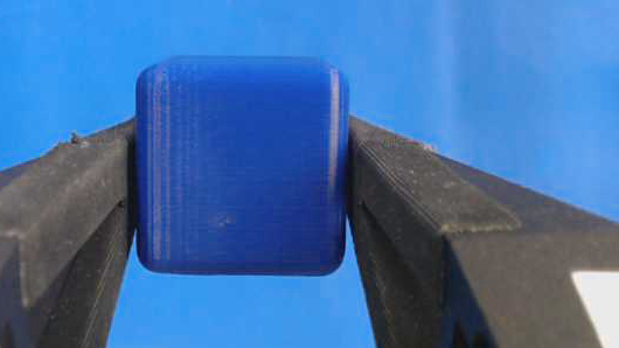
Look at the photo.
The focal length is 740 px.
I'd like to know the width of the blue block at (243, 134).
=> That'd be about 1.5 in.
